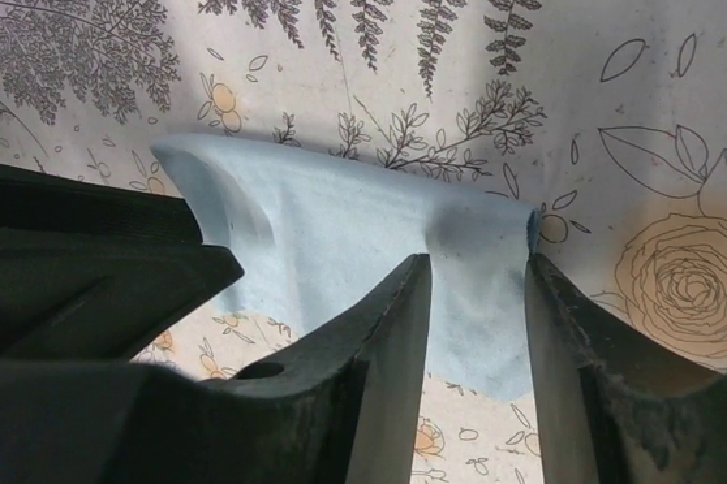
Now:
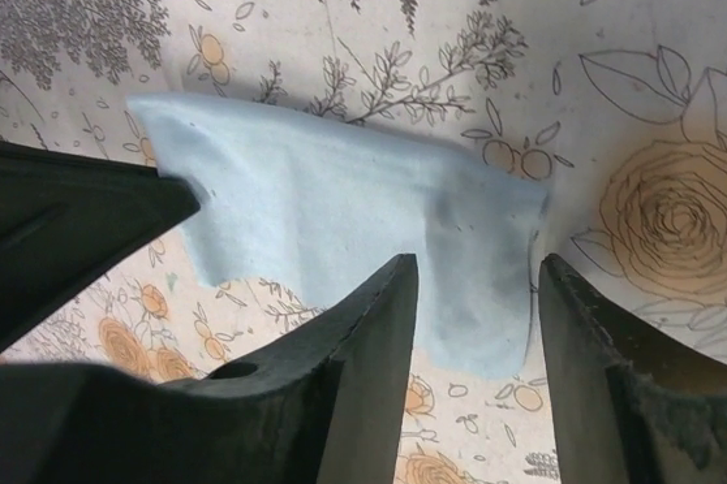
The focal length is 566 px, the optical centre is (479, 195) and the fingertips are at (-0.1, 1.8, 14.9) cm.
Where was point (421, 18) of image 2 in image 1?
[439, 83]
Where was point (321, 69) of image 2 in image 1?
[335, 124]
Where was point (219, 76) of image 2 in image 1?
[230, 123]
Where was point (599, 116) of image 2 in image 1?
[617, 187]
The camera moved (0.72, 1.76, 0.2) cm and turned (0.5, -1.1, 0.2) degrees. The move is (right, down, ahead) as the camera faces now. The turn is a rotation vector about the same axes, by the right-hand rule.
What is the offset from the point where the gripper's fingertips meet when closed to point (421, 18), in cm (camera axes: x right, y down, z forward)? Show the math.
Match in image 1: (439, 83)
Lens distortion: small
Corrected for the turn = (439, 83) rotated by (-0.5, 1.1, -0.2) degrees = (450, 88)
Shift in y = 88 - 18 = 70 px
Pixels from centre = 88 - 195 = -107 px
Depth = (focal length * move down - pixels from centre * move ahead) / shift = (566 * 1.76 - (-107) * 0.2) / 70 = (996.16 - (-21.4)) / 70 = 1017.56 / 70 = 14.5 cm
Right of the camera = (x - centre x) * depth / focal length = (421 - 479) * 14.5 / 566 = -1.5 cm
Down from the camera = (y - centre y) * depth / focal length = (18 - 195) * 14.5 / 566 = -4.5 cm
Offset = (right, down, depth) - fingertips = (-1.5, -4.5, 14.5) - (-0.1, 1.8, 14.9) = (-1.4, -6.3, -0.4) cm
Between the fingers? no
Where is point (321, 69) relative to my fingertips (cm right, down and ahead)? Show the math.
Match in image 1: (335, 124)
Lens distortion: small
Corrected for the turn = (335, 124) rotated by (-0.5, 1.1, -0.2) degrees = (346, 130)
Shift in y = 130 - 69 = 61 px
Pixels from centre = 130 - 195 = -65 px
Depth = (focal length * move down - pixels from centre * move ahead) / shift = (566 * 1.76 - (-65) * 0.2) / 61 = (996.16 - (-13)) / 61 = 1009.16 / 61 = 16.5 cm
Right of the camera = (x - centre x) * depth / focal length = (321 - 479) * 16.5 / 566 = -4.6 cm
Down from the camera = (y - centre y) * depth / focal length = (69 - 195) * 16.5 / 566 = -3.7 cm
Offset = (right, down, depth) - fingertips = (-4.6, -3.7, 16.5) - (-0.1, 1.8, 14.9) = (-4.5, -5.5, 1.6) cm
Between the fingers? no
